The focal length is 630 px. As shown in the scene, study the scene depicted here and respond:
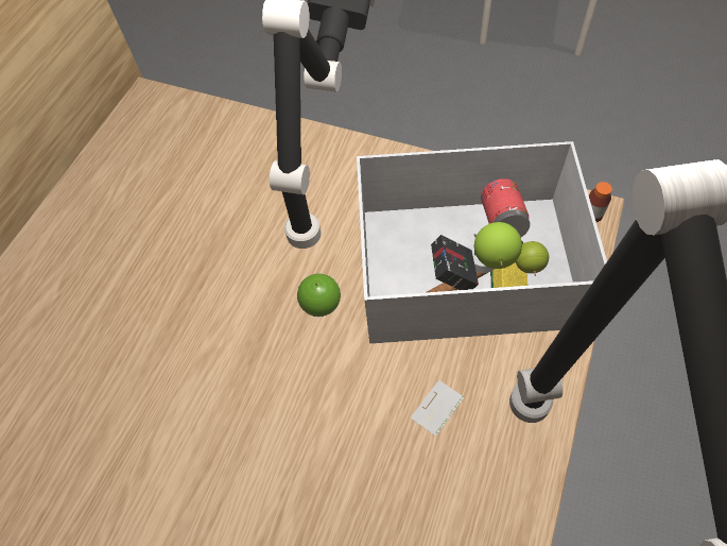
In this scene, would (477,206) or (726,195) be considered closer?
(726,195)

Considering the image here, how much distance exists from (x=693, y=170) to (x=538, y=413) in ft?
2.09

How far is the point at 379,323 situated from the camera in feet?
3.55

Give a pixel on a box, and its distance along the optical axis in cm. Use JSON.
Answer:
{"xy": [453, 263], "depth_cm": 106.0}

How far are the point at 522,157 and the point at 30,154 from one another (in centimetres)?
98.0

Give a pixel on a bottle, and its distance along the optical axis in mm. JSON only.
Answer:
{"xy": [600, 200], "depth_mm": 1205}

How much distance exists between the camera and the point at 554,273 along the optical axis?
1202mm

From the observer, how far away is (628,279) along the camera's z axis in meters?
0.59

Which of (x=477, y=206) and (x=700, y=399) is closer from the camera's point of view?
(x=700, y=399)

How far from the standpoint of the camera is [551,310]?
1.07 m

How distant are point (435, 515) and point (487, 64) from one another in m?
1.95

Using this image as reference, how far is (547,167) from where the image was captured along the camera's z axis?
120.2 centimetres

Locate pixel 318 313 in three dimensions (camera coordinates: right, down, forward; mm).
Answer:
(-81, 74, 1147)

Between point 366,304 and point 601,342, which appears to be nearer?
point 366,304

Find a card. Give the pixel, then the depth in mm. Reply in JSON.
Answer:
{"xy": [437, 408], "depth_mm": 1083}

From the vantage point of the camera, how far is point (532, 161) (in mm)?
1187

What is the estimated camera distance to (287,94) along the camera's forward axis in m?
1.02

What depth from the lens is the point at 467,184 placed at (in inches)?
48.69

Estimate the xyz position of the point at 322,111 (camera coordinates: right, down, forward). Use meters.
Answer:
(-0.156, -0.613, 2.400)

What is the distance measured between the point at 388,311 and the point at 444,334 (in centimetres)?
14.2

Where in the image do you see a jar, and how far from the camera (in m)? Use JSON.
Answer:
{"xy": [505, 205], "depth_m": 1.121}
